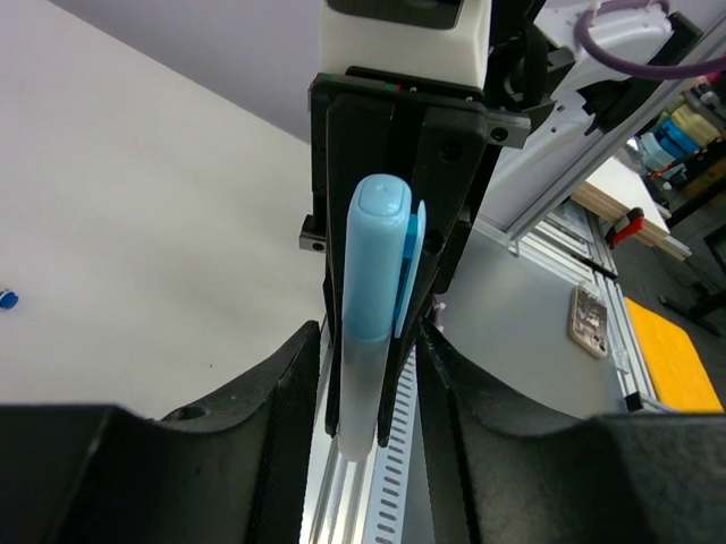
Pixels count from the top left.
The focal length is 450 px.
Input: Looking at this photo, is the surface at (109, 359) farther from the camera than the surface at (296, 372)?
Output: Yep.
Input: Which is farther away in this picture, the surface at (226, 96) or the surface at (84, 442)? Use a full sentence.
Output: In this photo, of the surface at (226, 96) and the surface at (84, 442), the more distant one is the surface at (226, 96).
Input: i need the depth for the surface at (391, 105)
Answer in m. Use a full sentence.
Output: Seen from the camera, the surface at (391, 105) lies at a depth of 0.147 meters.
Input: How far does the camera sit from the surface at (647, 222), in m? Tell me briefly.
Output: The depth of the surface at (647, 222) is 1.025 meters.
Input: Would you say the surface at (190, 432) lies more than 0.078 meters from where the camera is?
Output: Nope.
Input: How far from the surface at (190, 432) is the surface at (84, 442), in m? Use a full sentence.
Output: The estimated distance from the surface at (190, 432) to the surface at (84, 442) is 0.011 meters.
